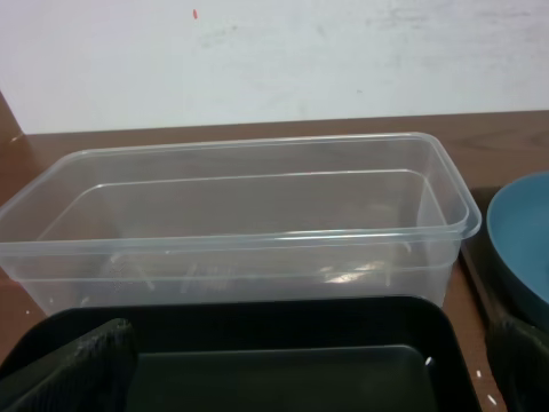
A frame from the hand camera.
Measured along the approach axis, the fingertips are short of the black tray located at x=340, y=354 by 115 mm.
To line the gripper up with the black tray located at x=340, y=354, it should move 19 mm right and 133 mm down.
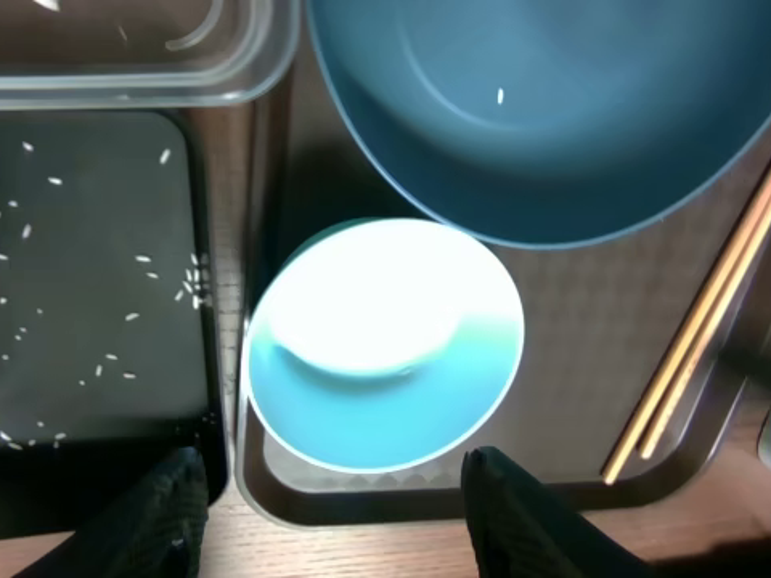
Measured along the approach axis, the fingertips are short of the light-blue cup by 157 mm.
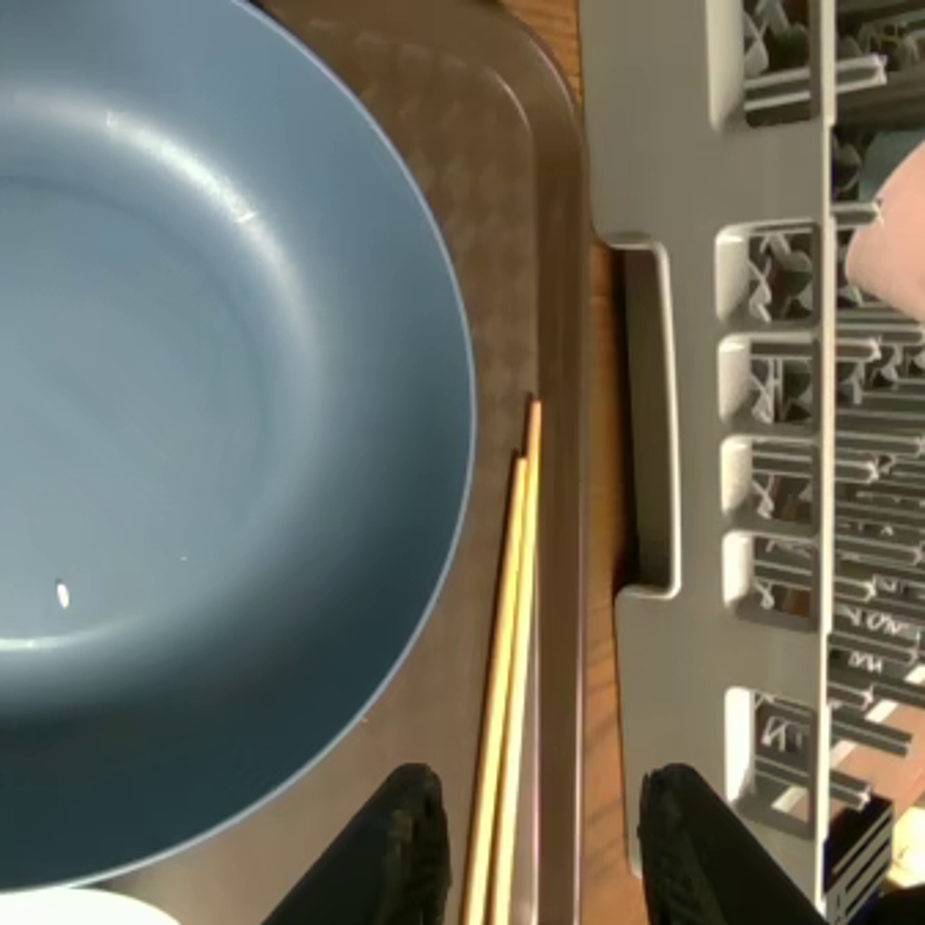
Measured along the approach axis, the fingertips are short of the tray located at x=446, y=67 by 260 mm.
